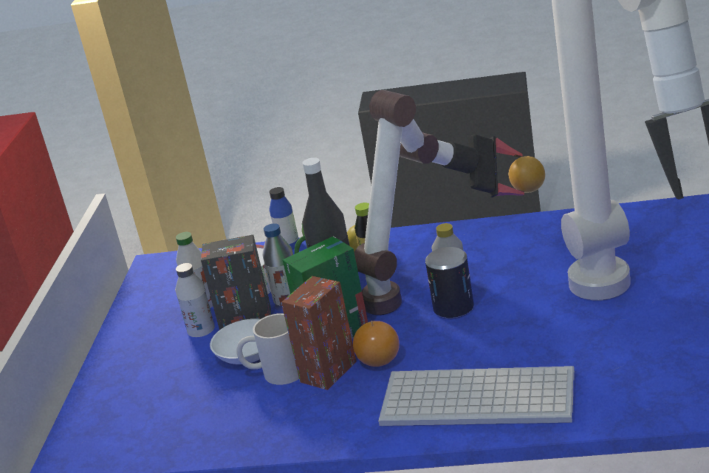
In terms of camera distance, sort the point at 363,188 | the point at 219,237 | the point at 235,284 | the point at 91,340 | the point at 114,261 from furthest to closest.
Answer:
the point at 363,188 > the point at 219,237 > the point at 114,261 > the point at 91,340 > the point at 235,284

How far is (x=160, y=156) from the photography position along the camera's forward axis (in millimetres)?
3518

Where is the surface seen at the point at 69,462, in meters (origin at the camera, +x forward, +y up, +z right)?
(1.941, -0.368, -0.466)

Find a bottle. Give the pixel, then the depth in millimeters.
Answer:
(283, 215), 2405 millimeters

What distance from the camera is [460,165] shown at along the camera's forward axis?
2277mm

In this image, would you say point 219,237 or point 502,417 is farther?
point 219,237

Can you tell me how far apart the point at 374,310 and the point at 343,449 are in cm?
37.4

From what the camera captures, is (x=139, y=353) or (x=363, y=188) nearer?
(x=139, y=353)

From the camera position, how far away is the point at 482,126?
3.69 metres

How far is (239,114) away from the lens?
518.1cm

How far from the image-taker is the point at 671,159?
1.66m

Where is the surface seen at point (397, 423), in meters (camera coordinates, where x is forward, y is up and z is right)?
(1.874, -0.295, 0.068)

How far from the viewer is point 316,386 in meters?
2.00

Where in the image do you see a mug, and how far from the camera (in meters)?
(272,350), 1.998 meters

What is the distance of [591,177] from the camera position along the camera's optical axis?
199.9 cm

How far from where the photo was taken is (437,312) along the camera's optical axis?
2124mm

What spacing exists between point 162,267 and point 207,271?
359 millimetres

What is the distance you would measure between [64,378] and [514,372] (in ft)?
2.74

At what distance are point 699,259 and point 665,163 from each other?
54.3 centimetres
